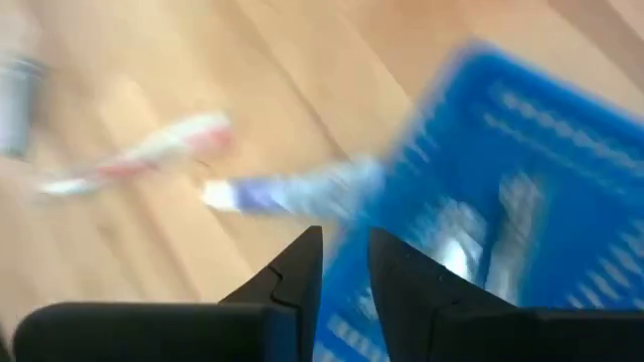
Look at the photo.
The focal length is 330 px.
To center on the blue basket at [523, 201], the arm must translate right.
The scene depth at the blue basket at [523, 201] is 155 mm.
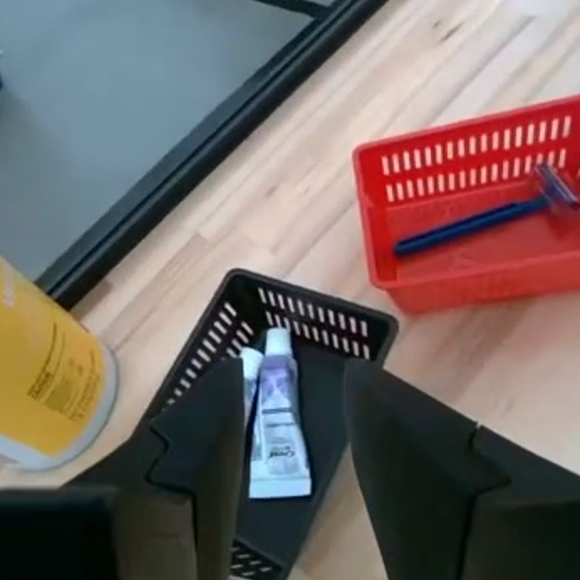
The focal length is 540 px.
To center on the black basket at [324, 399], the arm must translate right.
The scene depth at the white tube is 319 mm.
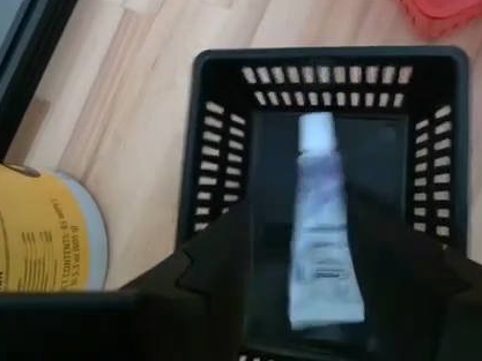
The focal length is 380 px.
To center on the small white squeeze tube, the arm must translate right.
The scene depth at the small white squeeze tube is 179 mm.
